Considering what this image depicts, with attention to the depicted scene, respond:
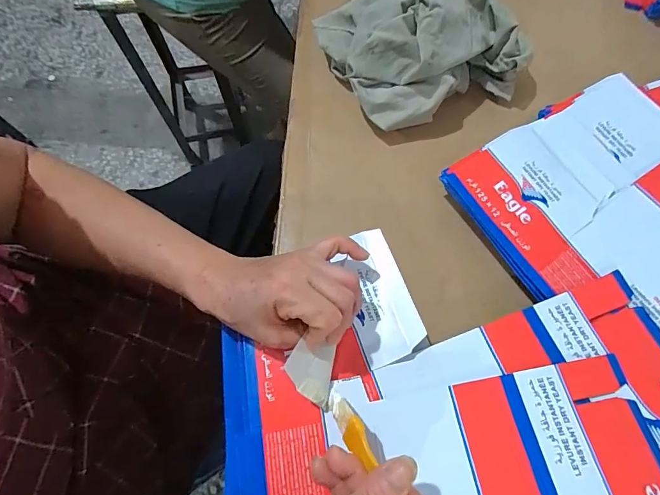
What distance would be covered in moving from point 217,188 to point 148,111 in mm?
1060

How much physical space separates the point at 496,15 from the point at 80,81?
1391mm

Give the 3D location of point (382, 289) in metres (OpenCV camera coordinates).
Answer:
(0.046, 0.036, 0.334)

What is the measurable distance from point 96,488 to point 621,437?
43.1 cm

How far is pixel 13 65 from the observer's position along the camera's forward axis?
4.409ft

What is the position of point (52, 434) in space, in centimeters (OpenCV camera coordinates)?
(-21.9, 14.8, 33.0)

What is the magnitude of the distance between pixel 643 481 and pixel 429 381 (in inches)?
6.29

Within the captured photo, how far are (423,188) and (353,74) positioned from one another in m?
0.140

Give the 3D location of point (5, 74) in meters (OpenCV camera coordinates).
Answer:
(-1.032, -0.555, 1.329)

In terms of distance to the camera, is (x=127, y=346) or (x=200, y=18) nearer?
(x=127, y=346)

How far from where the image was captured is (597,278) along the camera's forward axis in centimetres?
33.7

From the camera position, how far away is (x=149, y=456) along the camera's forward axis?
0.400 m

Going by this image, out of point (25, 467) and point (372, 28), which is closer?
point (25, 467)

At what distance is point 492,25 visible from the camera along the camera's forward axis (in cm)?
41.4

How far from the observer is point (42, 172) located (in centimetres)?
33.2

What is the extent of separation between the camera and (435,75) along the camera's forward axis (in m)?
0.394

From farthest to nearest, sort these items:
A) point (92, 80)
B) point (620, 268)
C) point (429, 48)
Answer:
point (92, 80)
point (429, 48)
point (620, 268)

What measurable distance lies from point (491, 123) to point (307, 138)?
0.694 ft

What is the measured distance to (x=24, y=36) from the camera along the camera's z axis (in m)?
1.354

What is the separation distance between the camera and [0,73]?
1.326 m

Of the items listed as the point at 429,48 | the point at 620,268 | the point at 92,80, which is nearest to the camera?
the point at 620,268

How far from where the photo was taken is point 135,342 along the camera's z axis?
0.388 metres
